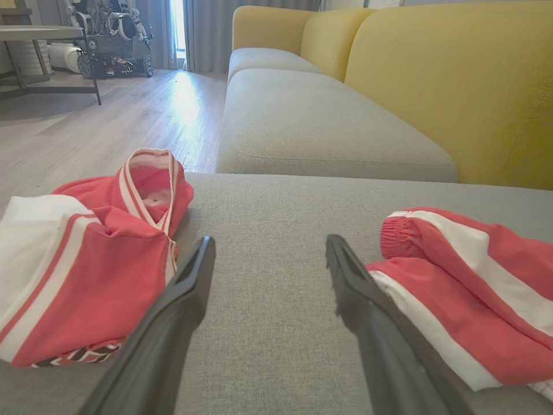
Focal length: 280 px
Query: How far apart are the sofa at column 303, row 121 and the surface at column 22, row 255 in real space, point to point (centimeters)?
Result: 63.7
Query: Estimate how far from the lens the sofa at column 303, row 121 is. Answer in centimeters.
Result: 70.6
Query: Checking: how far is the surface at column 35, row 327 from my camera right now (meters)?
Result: 0.143
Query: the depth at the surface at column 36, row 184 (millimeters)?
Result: 1018
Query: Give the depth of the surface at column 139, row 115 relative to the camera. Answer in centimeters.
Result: 181.7
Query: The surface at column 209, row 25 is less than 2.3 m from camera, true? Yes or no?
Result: No
